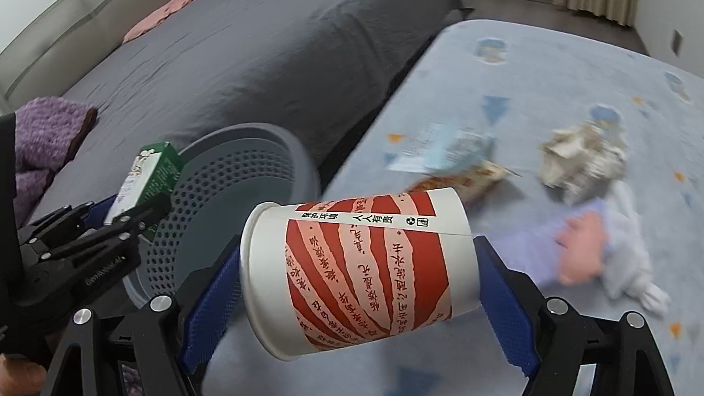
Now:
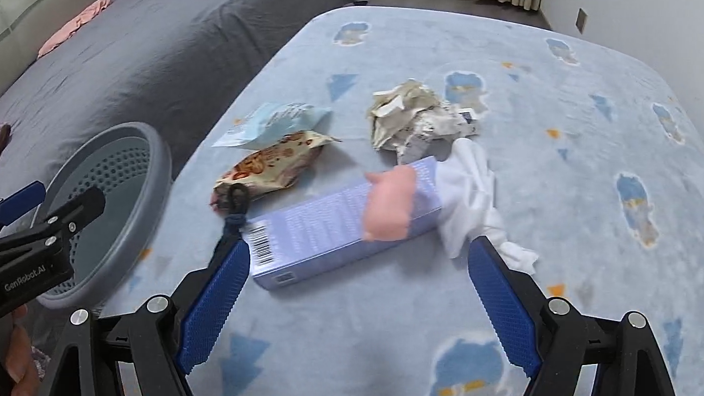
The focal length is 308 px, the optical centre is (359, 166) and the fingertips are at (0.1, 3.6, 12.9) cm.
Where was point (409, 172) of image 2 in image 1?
[598, 218]
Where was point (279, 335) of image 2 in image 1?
[452, 369]
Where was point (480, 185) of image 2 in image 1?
[636, 229]
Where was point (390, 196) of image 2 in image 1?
[588, 242]
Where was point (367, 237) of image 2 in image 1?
[563, 280]
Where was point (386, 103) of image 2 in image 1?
[563, 141]
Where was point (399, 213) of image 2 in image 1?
[594, 259]
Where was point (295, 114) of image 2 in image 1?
[473, 142]
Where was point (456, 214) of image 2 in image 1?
[621, 258]
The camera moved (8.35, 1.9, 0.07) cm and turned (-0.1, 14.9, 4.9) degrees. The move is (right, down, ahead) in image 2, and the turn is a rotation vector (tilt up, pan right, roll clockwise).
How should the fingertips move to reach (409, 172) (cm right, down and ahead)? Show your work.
In image 1: (598, 218)
Lens distortion: too large to triangulate
Depth by eye ≈ 18.6 cm
Right of the camera = (x − centre x) × depth / focal length = (409 − 359) × 18.6 / 308 = 3.0 cm
Down from the camera = (y − centre y) × depth / focal length = (172 − 166) × 18.6 / 308 = 0.4 cm
From the fingertips = (right, down, depth) − fingertips = (3.0, 0.4, 18.6) − (0.1, 3.6, 12.9) = (2.9, -3.2, 5.7) cm
Between the fingers? no
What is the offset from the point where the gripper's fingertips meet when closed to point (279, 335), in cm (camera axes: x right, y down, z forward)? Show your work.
In image 1: (452, 369)
Lens distortion: too large to triangulate
Depth by eye ≈ 18.1 cm
Right of the camera ≈ -5.4 cm
Down from the camera ≈ 11.4 cm
From the fingertips = (right, down, depth) − fingertips = (-5.4, 11.4, 18.1) − (0.1, 3.6, 12.9) = (-5.5, 7.8, 5.2) cm
Between the fingers? no
